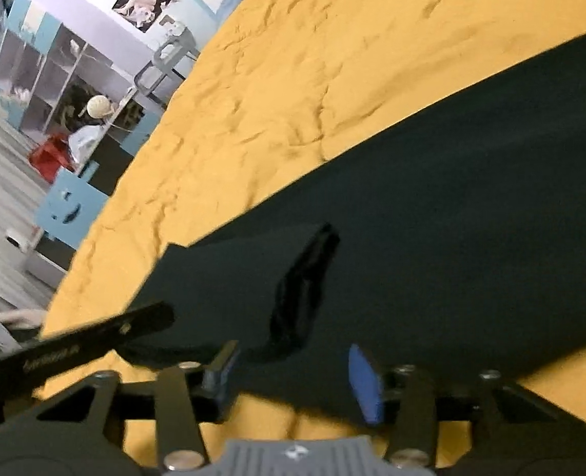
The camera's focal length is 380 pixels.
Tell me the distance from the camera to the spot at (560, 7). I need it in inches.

About 9.4 in.

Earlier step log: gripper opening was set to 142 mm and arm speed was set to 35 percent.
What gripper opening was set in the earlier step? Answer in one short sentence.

The gripper opening was set to 142 mm.

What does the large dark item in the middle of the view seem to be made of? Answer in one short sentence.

It seems to be made of soft fabric.

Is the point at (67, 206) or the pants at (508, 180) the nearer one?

The pants.

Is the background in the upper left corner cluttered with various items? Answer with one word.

Yes

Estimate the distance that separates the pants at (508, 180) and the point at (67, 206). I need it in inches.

About 85.7 in.

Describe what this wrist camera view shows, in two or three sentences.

A piece of dark clothing, probably a pair of pants, is spread over a yellow-orange surface, with part of it folded over. Blurry dark gripper parts show along the bottom and left edges. In the upper left background there are out-of-focus shelves or furniture with assorted items.

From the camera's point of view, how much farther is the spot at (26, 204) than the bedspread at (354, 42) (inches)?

About 71.0 in.

